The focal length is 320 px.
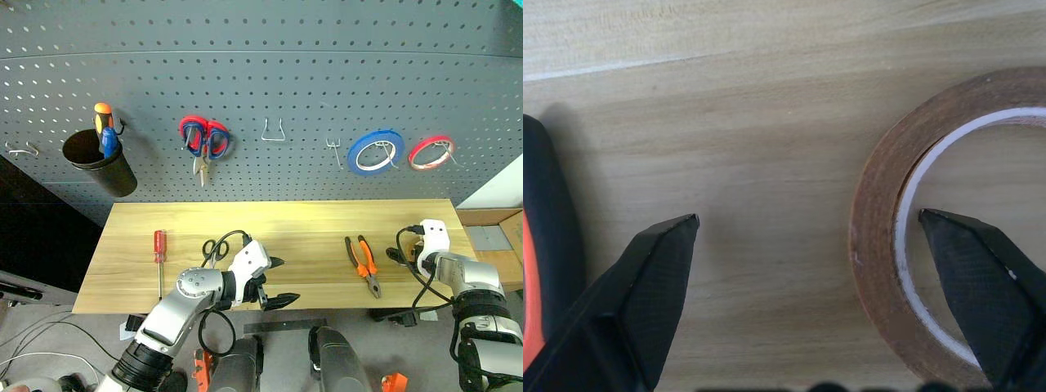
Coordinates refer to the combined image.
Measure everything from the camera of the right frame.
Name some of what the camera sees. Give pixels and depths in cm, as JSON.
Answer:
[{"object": "tape", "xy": [907, 246], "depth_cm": 10.8}]

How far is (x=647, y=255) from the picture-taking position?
0.071 meters

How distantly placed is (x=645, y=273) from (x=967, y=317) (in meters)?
0.077

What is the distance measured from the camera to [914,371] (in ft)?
0.328

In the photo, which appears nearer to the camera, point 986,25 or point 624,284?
point 624,284

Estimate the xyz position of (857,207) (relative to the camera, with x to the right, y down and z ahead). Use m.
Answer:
(0.026, 0.004, 0.107)

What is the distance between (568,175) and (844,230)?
0.333 feet

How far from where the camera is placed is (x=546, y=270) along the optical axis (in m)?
0.102

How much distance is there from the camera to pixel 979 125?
0.339 feet

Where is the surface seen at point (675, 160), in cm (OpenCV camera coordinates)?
(-3.7, -1.2, 11.6)

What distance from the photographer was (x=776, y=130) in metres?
0.114

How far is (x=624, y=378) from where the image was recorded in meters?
0.063

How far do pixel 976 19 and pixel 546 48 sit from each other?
0.156 meters

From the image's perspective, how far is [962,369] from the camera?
9.1 cm

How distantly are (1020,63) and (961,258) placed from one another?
0.075 meters

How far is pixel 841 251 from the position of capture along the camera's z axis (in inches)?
4.29

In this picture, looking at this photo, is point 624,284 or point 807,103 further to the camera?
point 807,103
